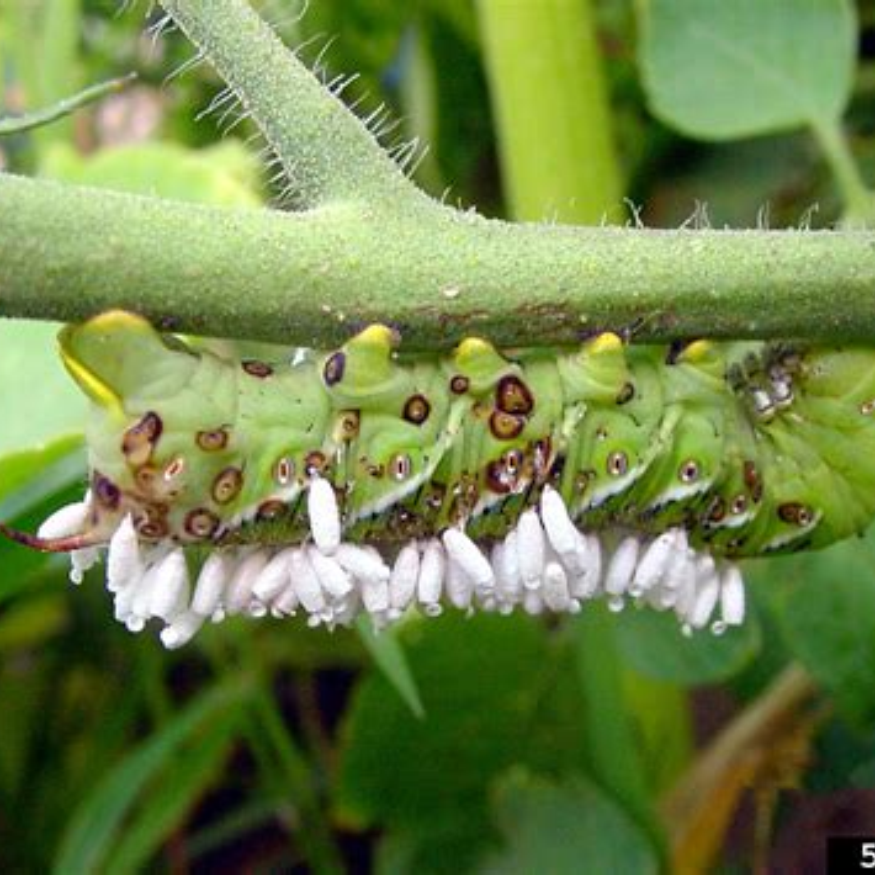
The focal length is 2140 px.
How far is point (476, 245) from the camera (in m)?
0.137
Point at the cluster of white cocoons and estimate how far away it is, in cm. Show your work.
Location: (407, 577)
Edge pixels: (72, 573), (738, 573)
Size in pixels = 738 - 72 = 666 px
True size ~ 4.7 cm
Depth = focal length * true size / size in pixels = 2140 * 4.7 / 666 = 15.1 cm
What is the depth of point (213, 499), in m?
0.150
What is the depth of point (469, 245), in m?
0.136
